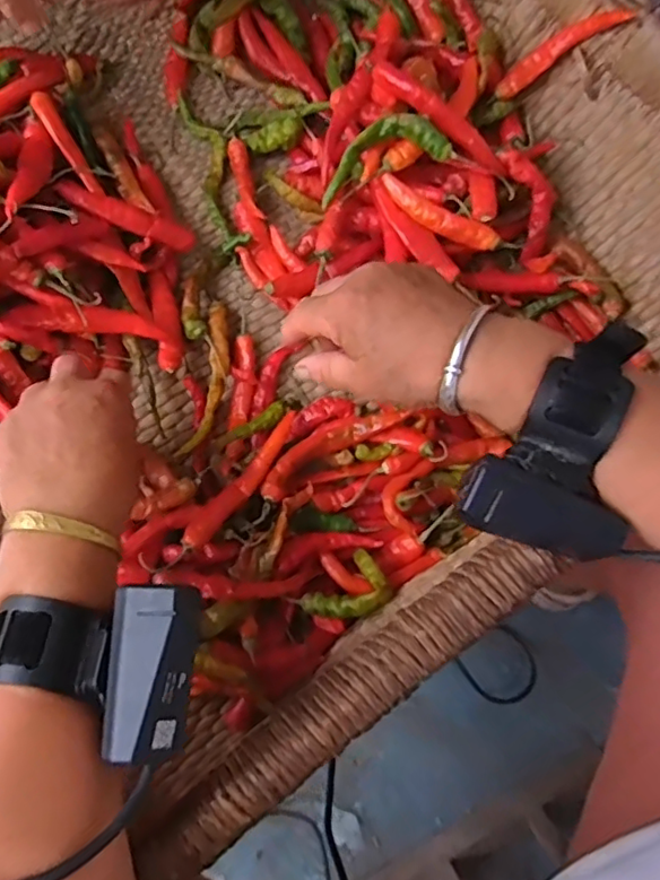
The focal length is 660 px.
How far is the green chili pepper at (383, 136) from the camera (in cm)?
43.8
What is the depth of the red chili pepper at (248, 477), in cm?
41.8
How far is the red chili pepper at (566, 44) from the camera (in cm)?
44.8
